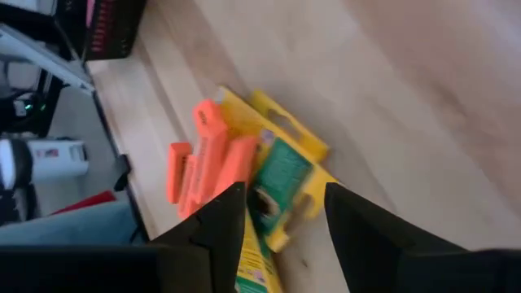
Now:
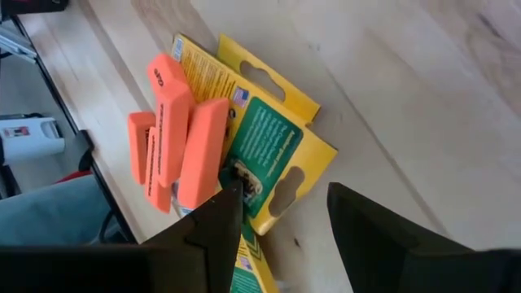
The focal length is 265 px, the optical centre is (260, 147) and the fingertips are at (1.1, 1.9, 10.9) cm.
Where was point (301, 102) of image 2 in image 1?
[314, 143]
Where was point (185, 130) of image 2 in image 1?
[219, 159]
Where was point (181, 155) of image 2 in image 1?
[215, 179]
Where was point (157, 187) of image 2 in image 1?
[190, 205]
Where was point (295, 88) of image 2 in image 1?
[311, 132]
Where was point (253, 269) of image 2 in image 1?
[266, 283]
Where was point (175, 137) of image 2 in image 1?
[212, 163]
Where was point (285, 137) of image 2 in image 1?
[299, 170]
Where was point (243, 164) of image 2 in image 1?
[264, 190]
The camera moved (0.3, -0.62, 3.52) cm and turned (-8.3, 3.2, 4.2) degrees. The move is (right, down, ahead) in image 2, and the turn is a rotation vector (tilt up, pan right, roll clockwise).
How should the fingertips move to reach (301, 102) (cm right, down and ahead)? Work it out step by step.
Match in image 1: (314, 143)
Lens distortion: small
Without the rotation = (314, 143) rotated by (8.3, -3.2, -4.2) degrees = (298, 101)
Disparity in x = 298 − 301 = -3 px, too small to triangulate
Depth by eye ≈ 12.7 cm
Right of the camera = (x − centre x) × depth ÷ focal length = (301 − 260) × 12.7 ÷ 265 = 2.0 cm
Down from the camera = (y − centre y) × depth ÷ focal length = (102 − 147) × 12.7 ÷ 265 = -2.2 cm
From the fingertips = (right, down, depth) − fingertips = (2.0, -2.2, 12.7) − (1.1, 1.9, 10.9) = (0.9, -4.1, 1.8) cm
Between the fingers? no
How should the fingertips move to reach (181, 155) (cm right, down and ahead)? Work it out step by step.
Match in image 1: (215, 179)
Lens distortion: small
Without the rotation = (215, 179) rotated by (8.3, -3.2, -4.2) degrees = (201, 144)
Disparity in x = 201 − 181 = 20 px
Pixels from centre = 201 − 260 = -59 px
Depth = (focal length × move right − pixels from centre × move ahead) ÷ disparity = (265 × 0.3 − (-59) × 3.52) ÷ 20 = (79.5 − (-207.68)) ÷ 20 = 287.18 ÷ 20 = 14.4 cm
Right of the camera = (x − centre x) × depth ÷ focal length = (181 − 260) × 14.4 ÷ 265 = -4.3 cm
Down from the camera = (y − centre y) × depth ÷ focal length = (155 − 147) × 14.4 ÷ 265 = 0.4 cm
From the fingertips = (right, down, depth) − fingertips = (-4.3, 0.4, 14.4) − (1.1, 1.9, 10.9) = (-5.4, -1.5, 3.5) cm
Between the fingers? no
